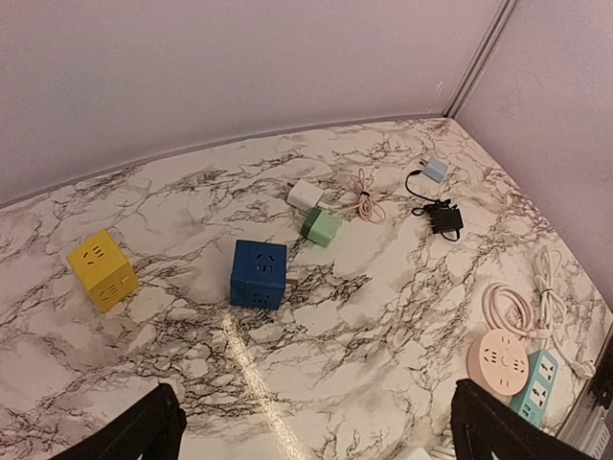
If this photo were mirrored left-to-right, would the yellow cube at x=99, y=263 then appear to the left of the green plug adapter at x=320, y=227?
no
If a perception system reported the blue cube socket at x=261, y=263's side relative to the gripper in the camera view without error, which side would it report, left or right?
left
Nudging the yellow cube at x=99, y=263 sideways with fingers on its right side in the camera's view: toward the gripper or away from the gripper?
away from the gripper
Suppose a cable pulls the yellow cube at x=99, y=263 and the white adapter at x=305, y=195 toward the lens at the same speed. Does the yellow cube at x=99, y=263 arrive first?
yes
